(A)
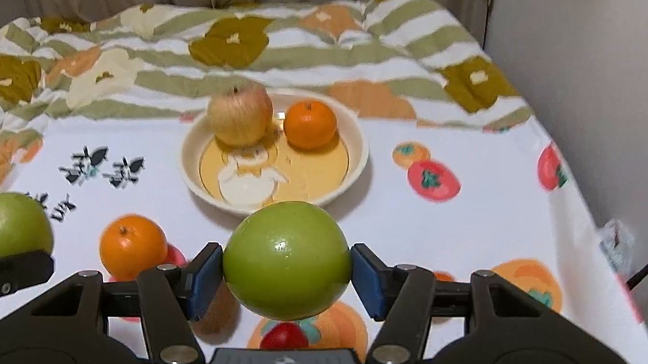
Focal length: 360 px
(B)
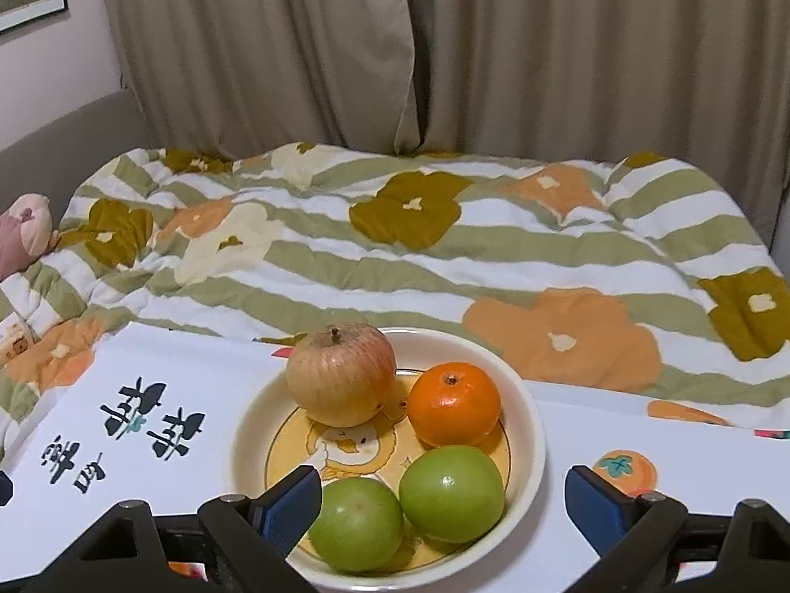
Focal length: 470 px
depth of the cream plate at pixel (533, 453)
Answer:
The depth is 266 mm.
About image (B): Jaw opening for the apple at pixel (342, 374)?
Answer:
roughly 72 mm
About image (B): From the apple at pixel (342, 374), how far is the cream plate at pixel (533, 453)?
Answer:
About 123 mm apart.
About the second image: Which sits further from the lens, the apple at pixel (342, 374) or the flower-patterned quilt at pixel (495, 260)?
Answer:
The flower-patterned quilt sits farther back.
